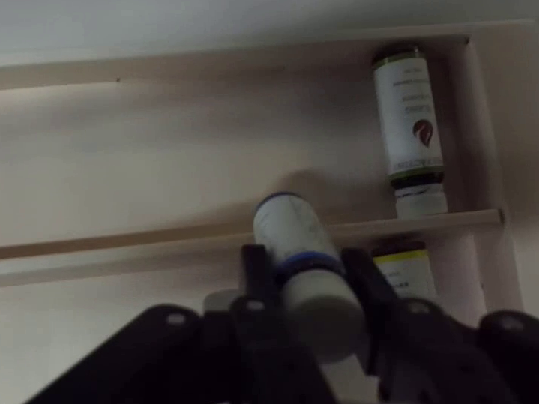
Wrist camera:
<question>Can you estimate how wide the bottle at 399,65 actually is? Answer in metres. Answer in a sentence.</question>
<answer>Edge to edge, the bottle at 399,65 spans 0.02 meters.</answer>
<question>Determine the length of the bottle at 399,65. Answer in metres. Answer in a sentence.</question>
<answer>Tip to tip, the bottle at 399,65 measures about 0.08 meters.</answer>
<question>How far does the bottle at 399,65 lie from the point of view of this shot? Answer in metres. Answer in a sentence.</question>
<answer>Judging by eye, the bottle at 399,65 is 0.25 meters from the camera.</answer>
